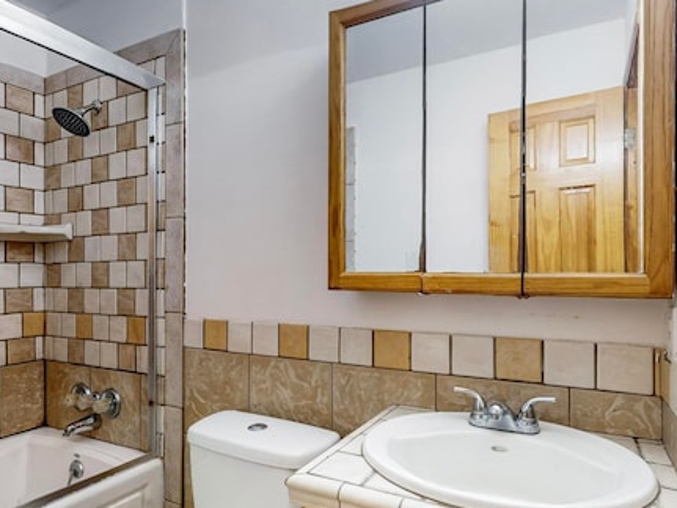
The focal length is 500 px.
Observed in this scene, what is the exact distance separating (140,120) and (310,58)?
722mm

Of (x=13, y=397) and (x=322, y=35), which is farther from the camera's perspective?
(x=13, y=397)

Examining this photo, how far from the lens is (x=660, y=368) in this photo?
1.12m

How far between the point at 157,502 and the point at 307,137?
1.35 metres

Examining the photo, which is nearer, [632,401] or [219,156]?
[632,401]

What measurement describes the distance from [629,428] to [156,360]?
1.43 metres

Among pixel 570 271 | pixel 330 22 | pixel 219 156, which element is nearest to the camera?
pixel 570 271

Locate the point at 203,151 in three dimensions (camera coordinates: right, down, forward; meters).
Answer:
(-0.47, -0.35, 1.71)

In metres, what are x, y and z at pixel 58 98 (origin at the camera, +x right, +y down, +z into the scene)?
(-1.15, -0.64, 1.97)

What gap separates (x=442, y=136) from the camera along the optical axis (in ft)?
4.23

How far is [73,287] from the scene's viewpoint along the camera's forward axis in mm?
1974

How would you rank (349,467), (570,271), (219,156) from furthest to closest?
1. (219,156)
2. (570,271)
3. (349,467)

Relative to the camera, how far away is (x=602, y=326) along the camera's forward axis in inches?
46.3

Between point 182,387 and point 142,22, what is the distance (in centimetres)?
138

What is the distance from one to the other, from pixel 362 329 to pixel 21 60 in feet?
5.69

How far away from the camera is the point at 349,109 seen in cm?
138

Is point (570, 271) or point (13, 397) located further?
point (13, 397)

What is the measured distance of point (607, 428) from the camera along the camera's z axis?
3.80 feet

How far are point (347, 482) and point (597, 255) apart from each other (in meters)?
0.70

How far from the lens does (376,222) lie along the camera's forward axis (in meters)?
1.35

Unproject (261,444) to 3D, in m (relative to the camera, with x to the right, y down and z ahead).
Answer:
(-0.20, 0.50, 1.28)

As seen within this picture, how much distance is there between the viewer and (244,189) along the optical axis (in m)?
1.62

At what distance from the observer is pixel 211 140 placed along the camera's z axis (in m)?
1.69
